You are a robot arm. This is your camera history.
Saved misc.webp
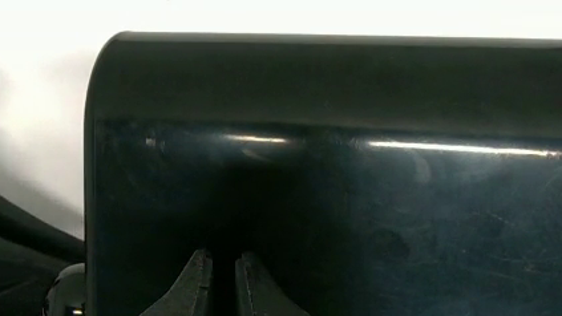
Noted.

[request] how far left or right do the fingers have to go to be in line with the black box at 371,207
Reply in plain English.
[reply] Something like 4.0 cm to the right.
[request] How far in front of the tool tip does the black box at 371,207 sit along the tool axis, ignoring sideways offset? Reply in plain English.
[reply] The black box at 371,207 is 0.7 cm ahead.
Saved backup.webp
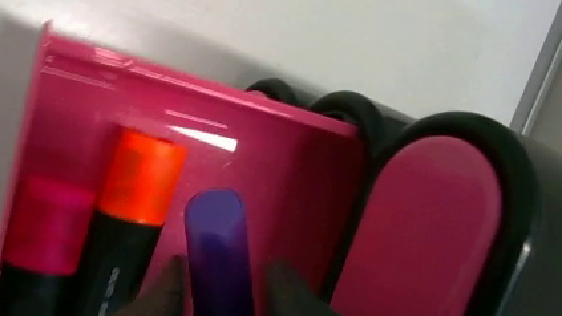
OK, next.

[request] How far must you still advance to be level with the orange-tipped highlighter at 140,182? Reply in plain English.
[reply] I'd say 4.9 cm.
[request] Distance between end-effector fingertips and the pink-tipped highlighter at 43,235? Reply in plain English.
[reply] 7.9 cm in a straight line.
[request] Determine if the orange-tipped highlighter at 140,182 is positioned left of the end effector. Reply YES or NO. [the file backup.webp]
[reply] YES
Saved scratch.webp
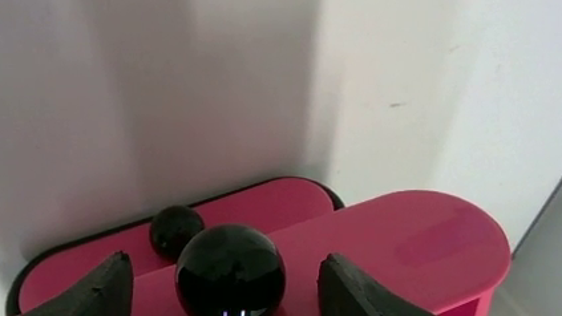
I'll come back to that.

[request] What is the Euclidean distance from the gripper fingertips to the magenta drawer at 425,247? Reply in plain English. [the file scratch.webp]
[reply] About 6.5 cm.
